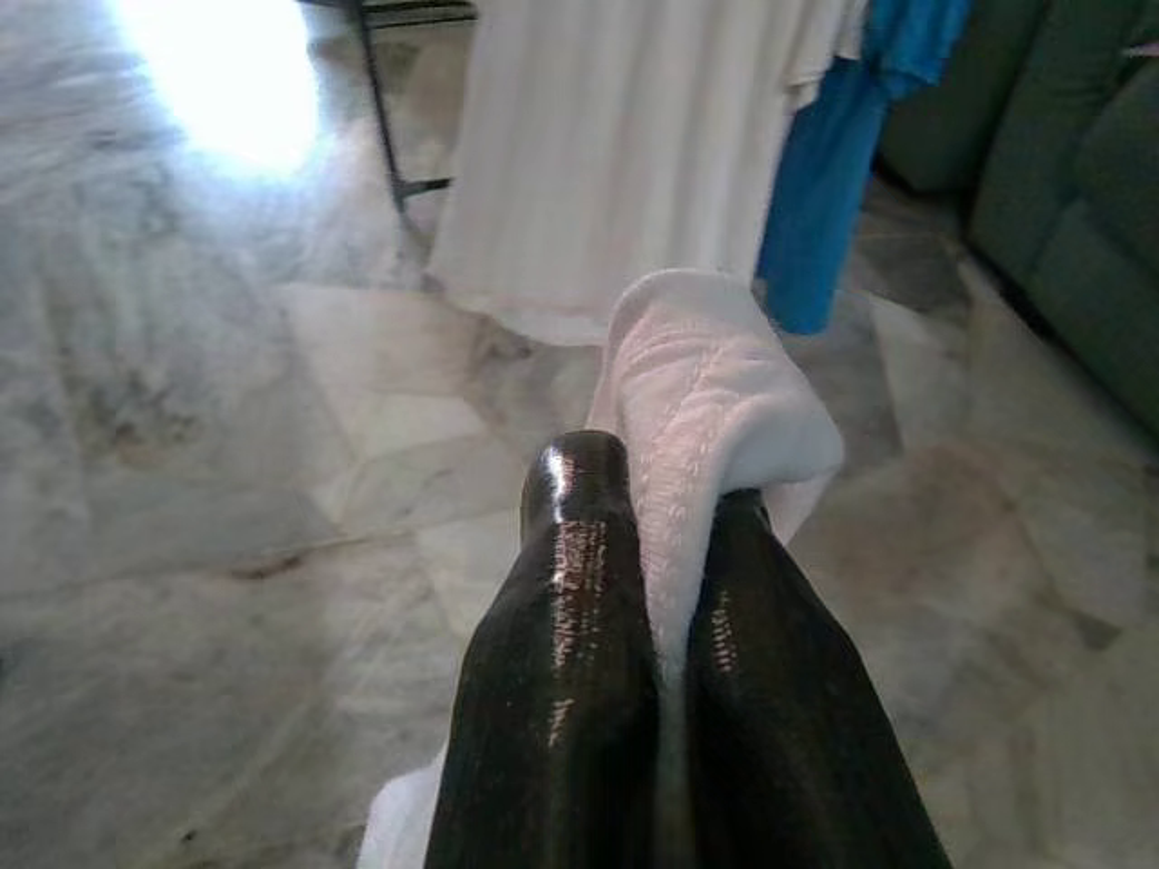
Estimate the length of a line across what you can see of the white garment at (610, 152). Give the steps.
Actual size ≈ 38.9 cm
Endpoints: (462, 123), (771, 184)
Size in pixels = √((771 - 462)² + (184 - 123)²) = 315 px
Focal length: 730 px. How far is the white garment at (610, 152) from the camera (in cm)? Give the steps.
Distance from the camera = focal length × actual size / size in pixels = 730 × 38.9 / 315 = 90.1 cm
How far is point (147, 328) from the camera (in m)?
1.06
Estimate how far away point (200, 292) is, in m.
1.11
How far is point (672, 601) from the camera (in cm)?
6.2
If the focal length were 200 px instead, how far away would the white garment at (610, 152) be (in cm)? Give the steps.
Distance from the camera = focal length × actual size / size in pixels = 200 × 38.9 / 315 = 24.7 cm
